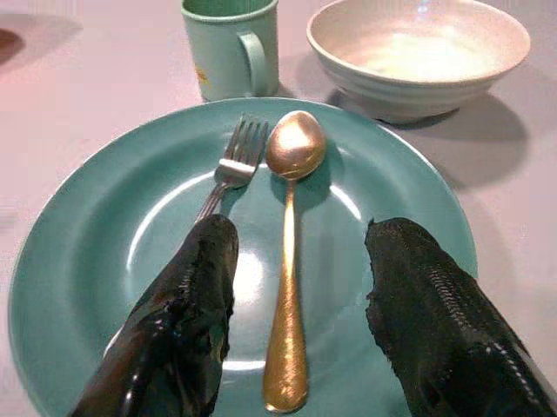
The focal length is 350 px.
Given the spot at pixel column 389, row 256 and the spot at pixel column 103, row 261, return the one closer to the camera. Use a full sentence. Weighing the spot at pixel column 389, row 256 against the spot at pixel column 103, row 261 for camera distance, the nearer is the spot at pixel column 389, row 256.
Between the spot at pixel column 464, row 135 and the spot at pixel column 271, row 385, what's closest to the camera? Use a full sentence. For the spot at pixel column 464, row 135 versus the spot at pixel column 271, row 385, closer to the camera is the spot at pixel column 271, row 385.
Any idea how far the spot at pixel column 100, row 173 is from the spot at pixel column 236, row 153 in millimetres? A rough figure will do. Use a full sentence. Measured point to point, the spot at pixel column 100, row 173 and the spot at pixel column 236, row 153 are 84 millimetres apart.
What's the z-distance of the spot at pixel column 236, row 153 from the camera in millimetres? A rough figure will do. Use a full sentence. Seen from the camera, the spot at pixel column 236, row 153 lies at a depth of 233 millimetres.
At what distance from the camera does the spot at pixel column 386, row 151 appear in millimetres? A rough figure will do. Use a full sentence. The distance between the camera and the spot at pixel column 386, row 151 comes out to 215 millimetres.
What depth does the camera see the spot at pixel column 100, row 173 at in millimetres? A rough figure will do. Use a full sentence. The image puts the spot at pixel column 100, row 173 at a depth of 215 millimetres.
